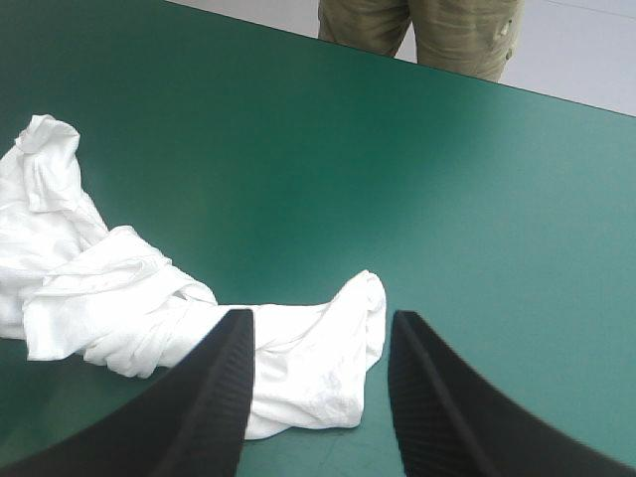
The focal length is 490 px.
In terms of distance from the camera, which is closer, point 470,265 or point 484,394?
point 484,394

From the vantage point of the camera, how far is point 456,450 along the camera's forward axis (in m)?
0.071

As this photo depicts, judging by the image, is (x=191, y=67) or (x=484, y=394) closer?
(x=484, y=394)

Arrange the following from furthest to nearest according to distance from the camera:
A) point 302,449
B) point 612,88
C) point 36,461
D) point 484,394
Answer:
point 612,88
point 302,449
point 484,394
point 36,461

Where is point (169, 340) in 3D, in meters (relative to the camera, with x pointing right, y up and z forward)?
(-0.125, -0.106, 0.417)

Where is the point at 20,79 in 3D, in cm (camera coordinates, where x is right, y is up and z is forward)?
(-40.5, 18.5, 67.6)

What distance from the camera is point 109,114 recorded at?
62.9 cm

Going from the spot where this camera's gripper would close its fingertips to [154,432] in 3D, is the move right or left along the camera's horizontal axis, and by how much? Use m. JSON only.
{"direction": "left", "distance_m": 0.024}

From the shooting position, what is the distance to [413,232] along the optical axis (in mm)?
509

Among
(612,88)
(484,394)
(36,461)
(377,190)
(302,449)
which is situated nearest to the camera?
(36,461)

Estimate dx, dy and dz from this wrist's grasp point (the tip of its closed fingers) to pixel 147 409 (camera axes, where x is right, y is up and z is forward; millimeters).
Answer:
(-27, 2, -47)

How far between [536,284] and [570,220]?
0.090 m

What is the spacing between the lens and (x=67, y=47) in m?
0.718

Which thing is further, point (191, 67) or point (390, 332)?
point (191, 67)

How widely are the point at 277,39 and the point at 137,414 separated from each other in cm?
69.9

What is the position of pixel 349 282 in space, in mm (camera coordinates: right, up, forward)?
(30, -63, 456)

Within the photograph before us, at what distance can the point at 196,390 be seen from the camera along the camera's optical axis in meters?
0.082

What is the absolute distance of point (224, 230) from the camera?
0.519m

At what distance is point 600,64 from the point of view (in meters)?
1.735

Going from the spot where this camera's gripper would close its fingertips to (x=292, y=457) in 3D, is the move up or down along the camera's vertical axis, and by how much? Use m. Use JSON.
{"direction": "down", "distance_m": 0.159}

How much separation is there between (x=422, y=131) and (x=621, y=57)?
1.564 meters

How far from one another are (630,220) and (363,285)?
11.31 inches

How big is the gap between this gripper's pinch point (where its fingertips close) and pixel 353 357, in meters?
0.311

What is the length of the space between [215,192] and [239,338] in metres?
0.460

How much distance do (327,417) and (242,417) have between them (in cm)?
31.6

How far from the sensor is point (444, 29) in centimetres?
78.0

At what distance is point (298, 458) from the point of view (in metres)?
0.390
